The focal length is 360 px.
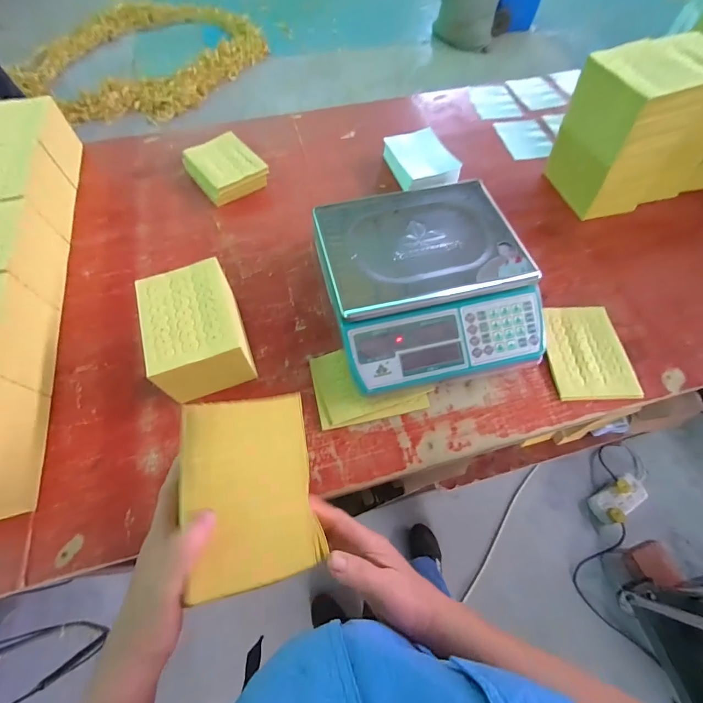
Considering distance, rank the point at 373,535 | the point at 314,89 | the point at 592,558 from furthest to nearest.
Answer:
the point at 314,89 → the point at 592,558 → the point at 373,535

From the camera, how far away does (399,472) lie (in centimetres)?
48.3

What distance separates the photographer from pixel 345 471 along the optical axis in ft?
1.59

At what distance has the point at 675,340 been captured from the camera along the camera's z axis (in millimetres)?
574

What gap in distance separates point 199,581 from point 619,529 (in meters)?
1.46

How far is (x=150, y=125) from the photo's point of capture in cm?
225.6

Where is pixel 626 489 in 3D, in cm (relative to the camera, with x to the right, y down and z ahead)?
(97.2, 48.8, 126.2)

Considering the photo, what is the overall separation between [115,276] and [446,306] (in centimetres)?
57.7

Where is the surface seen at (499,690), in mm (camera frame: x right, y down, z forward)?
(84, 193, 203)

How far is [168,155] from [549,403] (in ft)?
3.06

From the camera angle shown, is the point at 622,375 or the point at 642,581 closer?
the point at 622,375

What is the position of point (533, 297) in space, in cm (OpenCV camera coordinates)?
(26.6, -7.9, 52.2)

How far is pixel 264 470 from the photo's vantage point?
1.096 feet

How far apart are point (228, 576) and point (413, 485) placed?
0.72 m

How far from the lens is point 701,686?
0.88 meters

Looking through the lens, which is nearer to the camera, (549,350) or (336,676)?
(336,676)

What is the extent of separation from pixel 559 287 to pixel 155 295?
0.66 meters

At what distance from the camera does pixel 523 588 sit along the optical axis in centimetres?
117.7

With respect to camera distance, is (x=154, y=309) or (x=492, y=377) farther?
(x=492, y=377)

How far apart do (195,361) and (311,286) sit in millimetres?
252

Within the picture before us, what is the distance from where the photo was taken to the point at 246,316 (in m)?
0.60

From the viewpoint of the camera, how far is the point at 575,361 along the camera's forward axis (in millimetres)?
550

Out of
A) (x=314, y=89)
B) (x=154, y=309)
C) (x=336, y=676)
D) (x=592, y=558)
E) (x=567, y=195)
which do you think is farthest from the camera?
(x=314, y=89)
